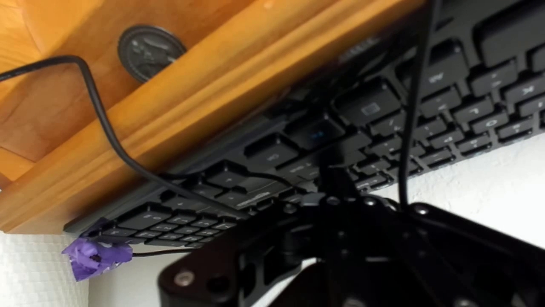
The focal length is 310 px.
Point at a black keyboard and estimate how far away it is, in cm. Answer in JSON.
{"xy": [332, 123], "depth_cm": 12.4}
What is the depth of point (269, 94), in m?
0.12
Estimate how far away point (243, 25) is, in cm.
11.0
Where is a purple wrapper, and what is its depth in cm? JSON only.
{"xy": [95, 258], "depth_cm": 22.6}
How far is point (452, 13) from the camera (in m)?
0.09
